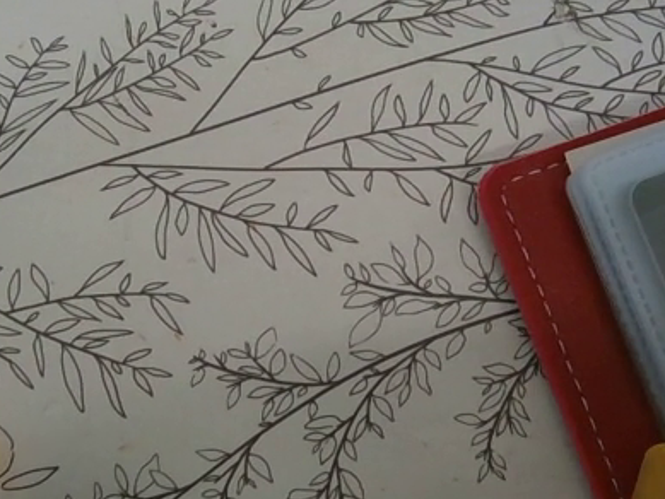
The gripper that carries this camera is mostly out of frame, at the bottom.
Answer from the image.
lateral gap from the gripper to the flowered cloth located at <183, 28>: 2.2 cm to the left
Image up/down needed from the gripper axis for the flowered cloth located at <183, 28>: Up
